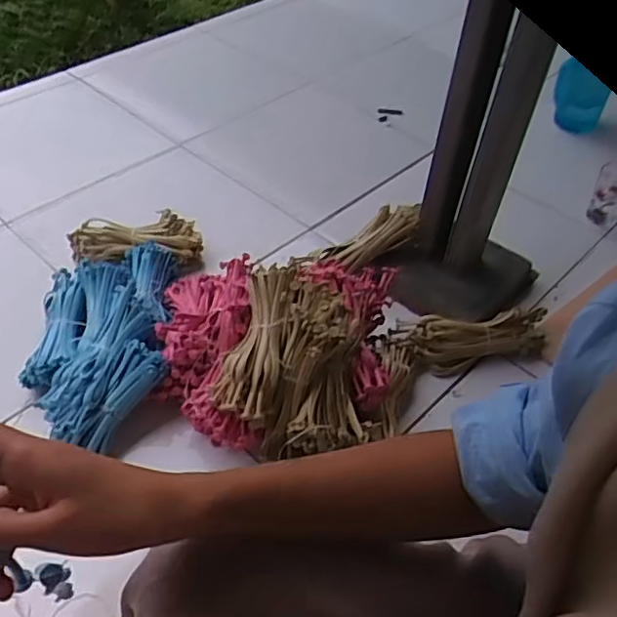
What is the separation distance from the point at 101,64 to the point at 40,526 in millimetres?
1447

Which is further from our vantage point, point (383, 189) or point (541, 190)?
point (383, 189)

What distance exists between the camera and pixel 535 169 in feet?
3.441

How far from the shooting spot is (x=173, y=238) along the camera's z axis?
1.034m

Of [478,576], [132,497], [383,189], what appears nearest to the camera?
[132,497]

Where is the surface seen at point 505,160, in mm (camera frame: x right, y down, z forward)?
(273, -205, 864)

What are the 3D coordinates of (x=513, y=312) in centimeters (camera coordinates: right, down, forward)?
(29.8, 0.6, 91.0)

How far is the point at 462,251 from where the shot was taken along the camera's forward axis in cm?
96.1

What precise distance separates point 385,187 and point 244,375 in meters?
0.614

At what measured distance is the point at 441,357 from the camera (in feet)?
2.976

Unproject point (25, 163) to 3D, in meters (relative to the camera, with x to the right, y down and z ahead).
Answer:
(-0.730, -0.374, 1.610)

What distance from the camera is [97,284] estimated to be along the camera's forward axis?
0.917 m

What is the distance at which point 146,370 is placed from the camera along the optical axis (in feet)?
2.630

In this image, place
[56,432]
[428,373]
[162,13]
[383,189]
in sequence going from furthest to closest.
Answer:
1. [162,13]
2. [383,189]
3. [428,373]
4. [56,432]

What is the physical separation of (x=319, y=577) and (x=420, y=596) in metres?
0.085

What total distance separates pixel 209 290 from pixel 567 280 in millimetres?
577

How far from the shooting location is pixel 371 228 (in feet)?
3.260

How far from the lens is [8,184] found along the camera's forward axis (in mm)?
1675

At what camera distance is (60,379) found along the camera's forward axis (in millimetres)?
818

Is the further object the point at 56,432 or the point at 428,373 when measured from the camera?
the point at 428,373

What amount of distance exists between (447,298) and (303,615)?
706mm

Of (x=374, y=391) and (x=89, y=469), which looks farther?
(x=374, y=391)

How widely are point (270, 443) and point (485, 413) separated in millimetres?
448
